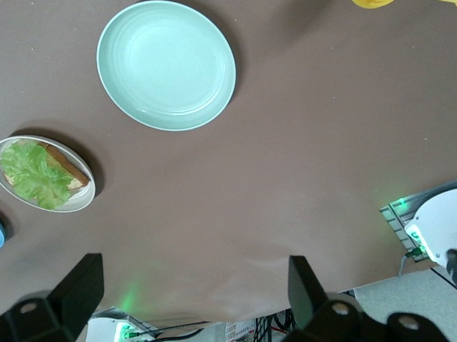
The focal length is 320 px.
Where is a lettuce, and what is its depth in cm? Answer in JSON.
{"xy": [39, 179], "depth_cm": 60.3}
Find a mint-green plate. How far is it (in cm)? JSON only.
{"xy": [166, 60], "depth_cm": 46.2}
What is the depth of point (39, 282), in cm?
96.4
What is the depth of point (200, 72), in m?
0.469
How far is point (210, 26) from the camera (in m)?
0.425
